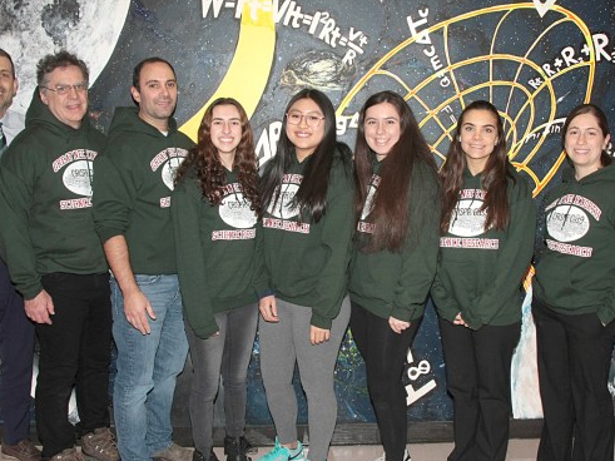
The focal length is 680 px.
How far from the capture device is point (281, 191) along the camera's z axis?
9.07 feet

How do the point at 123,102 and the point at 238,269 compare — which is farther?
the point at 123,102

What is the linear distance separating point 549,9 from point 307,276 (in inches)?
68.7

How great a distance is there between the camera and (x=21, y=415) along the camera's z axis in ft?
10.6

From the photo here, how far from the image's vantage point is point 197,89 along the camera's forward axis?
3.25 metres

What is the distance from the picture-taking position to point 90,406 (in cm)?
317

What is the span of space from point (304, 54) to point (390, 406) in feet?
5.43

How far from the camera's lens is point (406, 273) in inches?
104

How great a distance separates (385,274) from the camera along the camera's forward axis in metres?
2.67

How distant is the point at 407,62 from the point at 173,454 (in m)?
2.15

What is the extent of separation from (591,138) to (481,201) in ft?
1.60

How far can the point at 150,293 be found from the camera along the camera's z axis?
9.18 ft

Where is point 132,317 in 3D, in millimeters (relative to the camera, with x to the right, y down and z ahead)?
(-704, 350, 2750)

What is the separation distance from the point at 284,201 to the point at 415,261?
0.57 m

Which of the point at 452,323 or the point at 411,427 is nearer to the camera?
the point at 452,323

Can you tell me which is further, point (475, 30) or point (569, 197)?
point (475, 30)

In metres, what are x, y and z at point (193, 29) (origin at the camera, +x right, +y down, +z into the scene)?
(-0.53, -0.94, 3.19)

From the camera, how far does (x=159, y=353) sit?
117 inches

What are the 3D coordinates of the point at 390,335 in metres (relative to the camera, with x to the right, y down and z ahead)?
(0.33, 0.42, 2.71)

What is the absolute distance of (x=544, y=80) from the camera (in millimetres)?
3246

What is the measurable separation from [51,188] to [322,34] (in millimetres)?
1402
